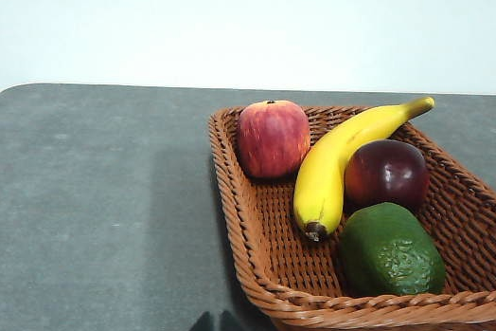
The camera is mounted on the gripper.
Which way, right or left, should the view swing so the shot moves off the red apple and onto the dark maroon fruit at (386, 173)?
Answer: right
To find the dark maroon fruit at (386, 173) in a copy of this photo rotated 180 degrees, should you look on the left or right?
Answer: left
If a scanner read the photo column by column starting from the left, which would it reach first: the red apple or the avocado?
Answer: the red apple
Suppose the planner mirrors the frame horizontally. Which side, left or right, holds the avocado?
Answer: left
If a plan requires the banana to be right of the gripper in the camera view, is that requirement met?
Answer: yes
